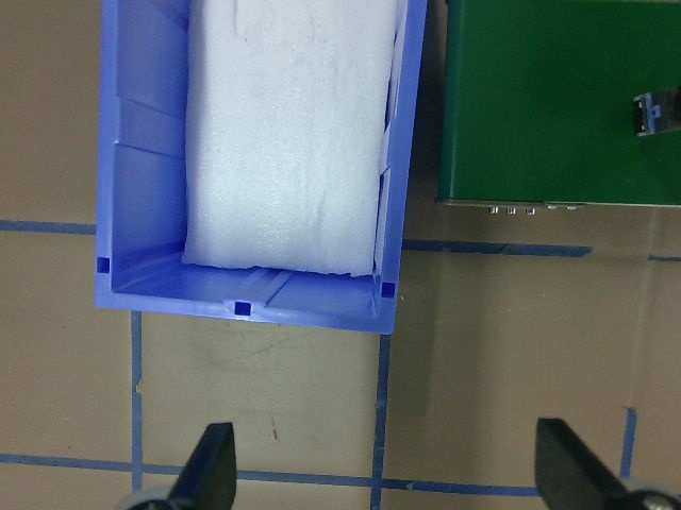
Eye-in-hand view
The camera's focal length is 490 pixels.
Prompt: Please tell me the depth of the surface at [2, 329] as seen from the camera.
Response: 48 cm

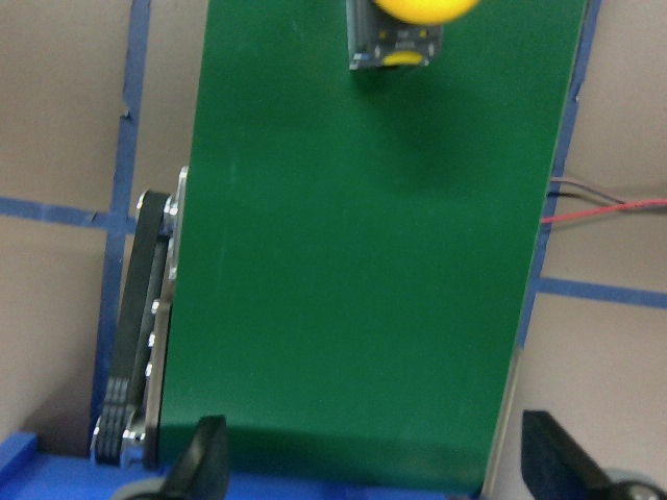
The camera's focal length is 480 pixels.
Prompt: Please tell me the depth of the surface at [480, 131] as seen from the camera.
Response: 20 cm

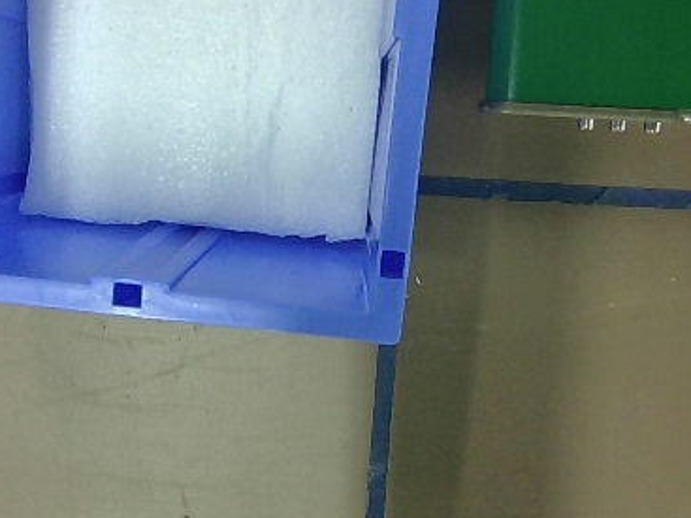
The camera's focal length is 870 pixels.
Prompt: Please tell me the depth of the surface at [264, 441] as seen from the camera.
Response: 47 cm

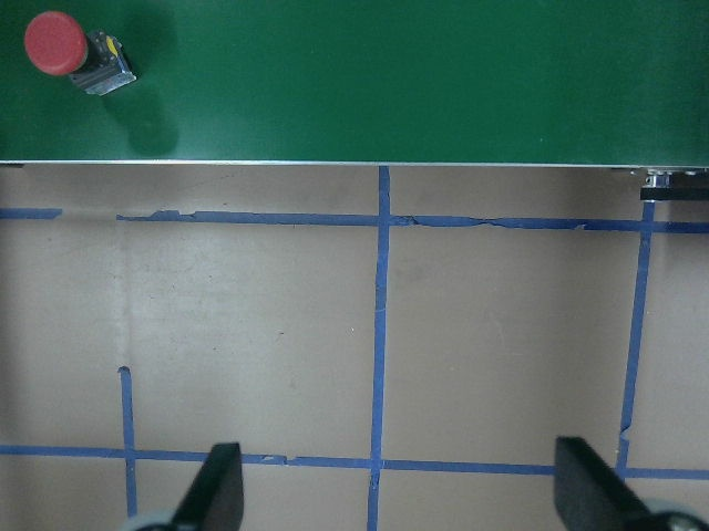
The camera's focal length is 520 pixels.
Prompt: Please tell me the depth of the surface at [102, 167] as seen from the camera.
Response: 48 cm

